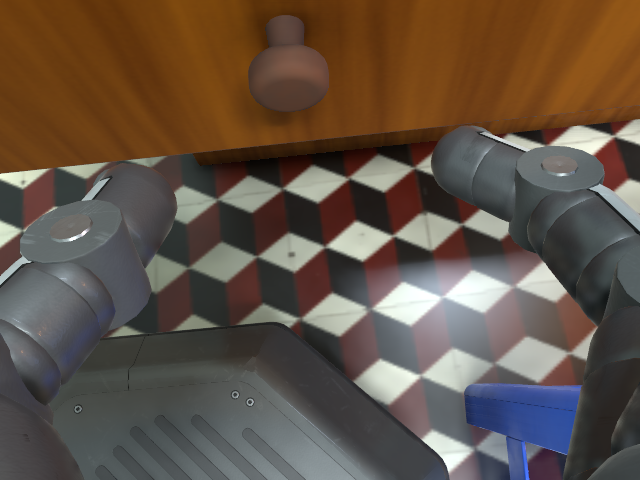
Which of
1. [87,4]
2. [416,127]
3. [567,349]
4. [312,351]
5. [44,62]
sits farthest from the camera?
[567,349]

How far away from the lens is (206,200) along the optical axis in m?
0.88

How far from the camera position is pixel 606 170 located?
0.85m

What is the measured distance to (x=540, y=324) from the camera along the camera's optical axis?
0.79 meters

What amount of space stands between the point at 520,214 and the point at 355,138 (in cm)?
75.1

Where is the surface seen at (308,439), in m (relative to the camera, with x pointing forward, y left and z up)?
(0.522, 0.010, -0.179)

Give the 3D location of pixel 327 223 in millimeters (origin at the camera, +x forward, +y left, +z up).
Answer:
(855, -11, 24)

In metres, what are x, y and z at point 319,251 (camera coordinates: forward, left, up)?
(0.843, 0.001, -0.017)

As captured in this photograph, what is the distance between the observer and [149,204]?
0.405 ft

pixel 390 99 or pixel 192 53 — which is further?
pixel 390 99

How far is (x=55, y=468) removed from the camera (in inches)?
2.99

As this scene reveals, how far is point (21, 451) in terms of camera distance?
0.246 ft

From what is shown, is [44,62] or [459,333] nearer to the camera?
[44,62]

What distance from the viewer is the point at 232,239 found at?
33.74 inches

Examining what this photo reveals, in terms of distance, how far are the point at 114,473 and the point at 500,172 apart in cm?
51.4

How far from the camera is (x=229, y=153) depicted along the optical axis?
864 millimetres

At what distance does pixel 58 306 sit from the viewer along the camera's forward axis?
0.10 m

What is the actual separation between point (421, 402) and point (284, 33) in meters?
0.67

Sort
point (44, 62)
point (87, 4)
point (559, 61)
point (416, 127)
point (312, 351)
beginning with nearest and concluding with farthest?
point (87, 4)
point (44, 62)
point (559, 61)
point (416, 127)
point (312, 351)

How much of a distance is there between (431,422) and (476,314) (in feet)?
0.52

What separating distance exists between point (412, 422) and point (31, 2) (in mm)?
704

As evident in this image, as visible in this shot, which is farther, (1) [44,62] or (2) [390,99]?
(2) [390,99]

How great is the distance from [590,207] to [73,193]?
90.5 cm
